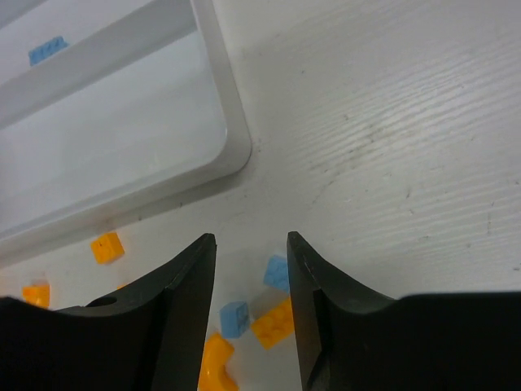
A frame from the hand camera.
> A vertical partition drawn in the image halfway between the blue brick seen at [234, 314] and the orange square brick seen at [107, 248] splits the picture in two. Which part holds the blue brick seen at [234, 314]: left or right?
Right.
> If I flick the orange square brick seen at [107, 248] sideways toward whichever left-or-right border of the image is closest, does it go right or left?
Left.
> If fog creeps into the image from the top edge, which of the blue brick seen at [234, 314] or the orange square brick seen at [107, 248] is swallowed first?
The orange square brick.
